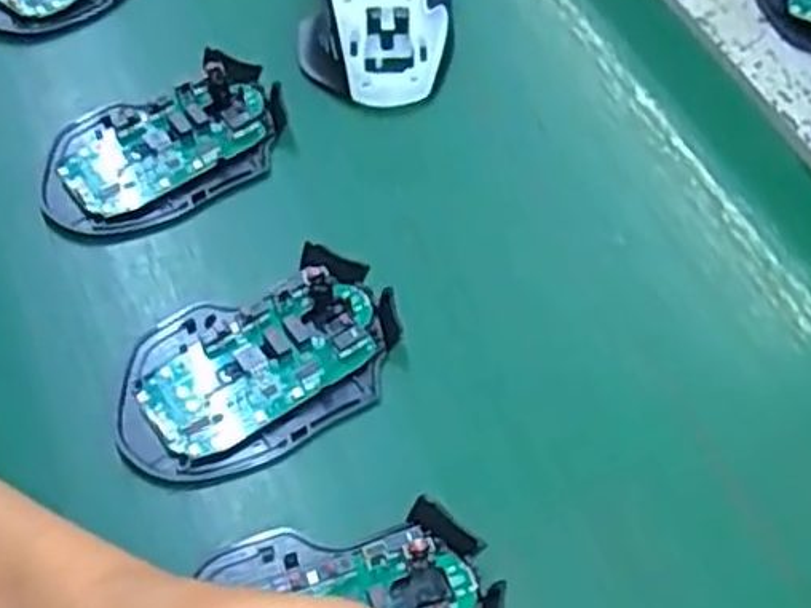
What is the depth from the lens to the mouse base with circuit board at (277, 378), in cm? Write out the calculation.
Edges: (117, 446), (394, 296)
True size parallel to the image plane ≈ 12.3 cm
Apparent size = √((394 − 117)² + (446 − 296)²) = 315 px
Focal length ≈ 980 px
Depth = focal length × true size / apparent size = 980 × 12.3 / 315 = 38.3 cm
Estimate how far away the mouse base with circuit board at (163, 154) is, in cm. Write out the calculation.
Edges: (44, 215), (280, 87)
True size parallel to the image plane ≈ 12.1 cm
Apparent size = √((280 − 44)² + (215 − 87)²) = 268 px
Depth = focal length × true size / apparent size = 980 × 12.1 / 268 = 44.2 cm
